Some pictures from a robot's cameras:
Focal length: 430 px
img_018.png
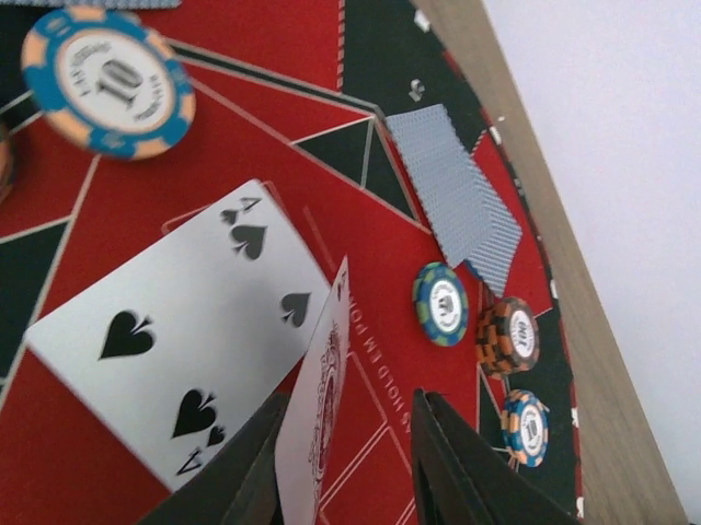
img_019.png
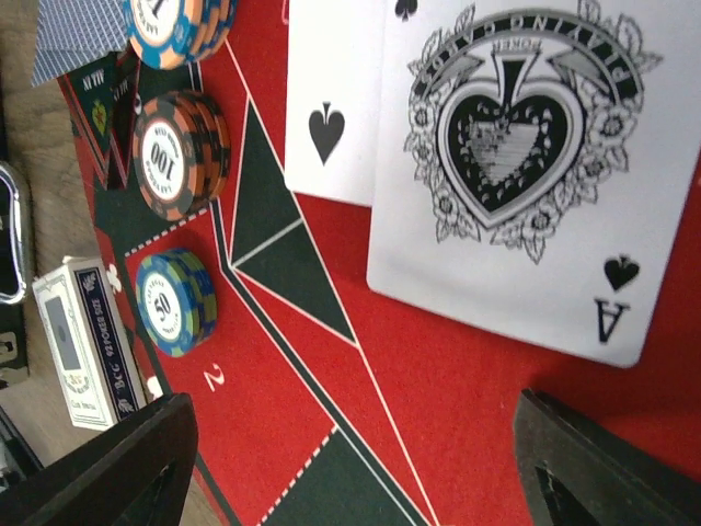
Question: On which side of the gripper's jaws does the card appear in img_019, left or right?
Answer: right

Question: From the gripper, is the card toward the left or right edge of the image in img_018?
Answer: left

